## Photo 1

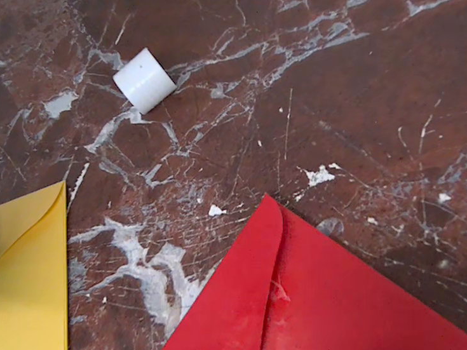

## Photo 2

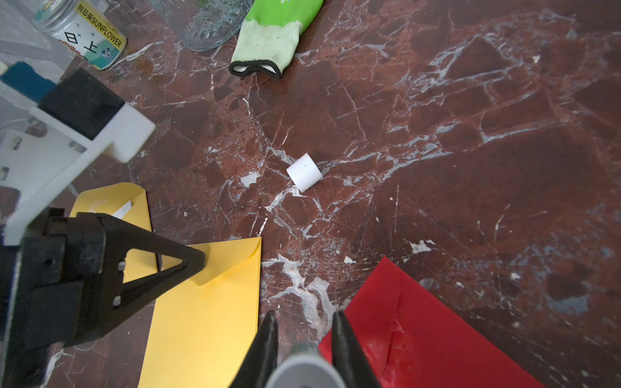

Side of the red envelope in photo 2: right.
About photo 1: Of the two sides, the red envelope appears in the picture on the right.
